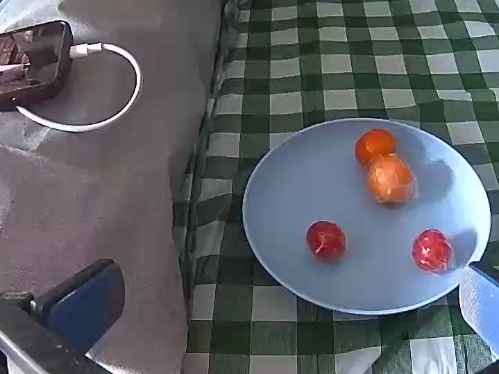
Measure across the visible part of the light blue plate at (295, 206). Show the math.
Actual size ≈ 19.4 cm
Edges: (243, 198), (489, 234)
Size in the image = √((489 - 243)² + (234 - 198)²) = 249 px
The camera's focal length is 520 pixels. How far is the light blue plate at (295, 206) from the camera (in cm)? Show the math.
Depth = focal length · actual size / size in the image = 520 · 19.4 / 249 = 40.5 cm
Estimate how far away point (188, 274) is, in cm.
37.9
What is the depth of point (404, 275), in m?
0.366
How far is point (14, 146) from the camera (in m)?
0.278
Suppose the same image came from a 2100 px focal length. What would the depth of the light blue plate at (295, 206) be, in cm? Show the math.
Depth = focal length · actual size / size in the image = 2100 · 19.4 / 249 = 163.6 cm
